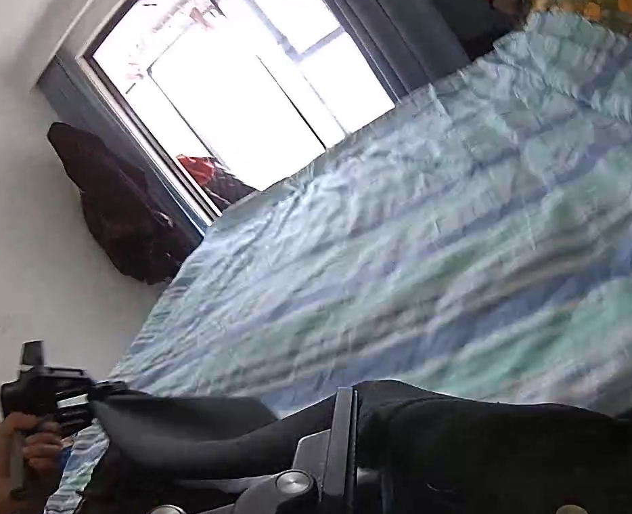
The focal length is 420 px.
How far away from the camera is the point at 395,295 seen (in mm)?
492

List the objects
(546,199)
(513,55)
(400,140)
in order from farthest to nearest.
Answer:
(400,140), (513,55), (546,199)

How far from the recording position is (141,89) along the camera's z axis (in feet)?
10.12

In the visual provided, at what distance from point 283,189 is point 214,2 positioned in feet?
6.61

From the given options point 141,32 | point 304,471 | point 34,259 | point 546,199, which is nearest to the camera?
point 304,471

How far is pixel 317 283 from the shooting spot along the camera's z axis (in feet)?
2.19

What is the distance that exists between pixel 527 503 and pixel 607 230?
35.5cm

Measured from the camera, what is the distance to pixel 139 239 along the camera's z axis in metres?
2.64

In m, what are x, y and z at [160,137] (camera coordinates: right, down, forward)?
(-1.329, -1.018, 3.275)

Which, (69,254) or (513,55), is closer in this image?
(513,55)

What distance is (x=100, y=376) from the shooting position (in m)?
2.26

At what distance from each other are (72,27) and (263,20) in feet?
4.87

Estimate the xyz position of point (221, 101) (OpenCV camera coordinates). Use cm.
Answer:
(-76.0, -122.3, 306.8)

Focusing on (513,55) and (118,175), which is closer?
(513,55)

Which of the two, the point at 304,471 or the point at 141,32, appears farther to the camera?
the point at 141,32

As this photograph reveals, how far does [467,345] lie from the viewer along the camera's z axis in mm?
342

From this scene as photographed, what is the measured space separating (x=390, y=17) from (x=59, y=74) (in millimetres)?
2502

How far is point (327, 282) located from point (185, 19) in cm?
299.1

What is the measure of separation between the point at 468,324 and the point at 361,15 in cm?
218.9

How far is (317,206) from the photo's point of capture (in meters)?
1.09

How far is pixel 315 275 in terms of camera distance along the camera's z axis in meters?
0.70

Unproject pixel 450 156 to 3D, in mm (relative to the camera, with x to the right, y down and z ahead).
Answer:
(260, -200, 772)

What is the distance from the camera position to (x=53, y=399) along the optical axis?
1.430ft
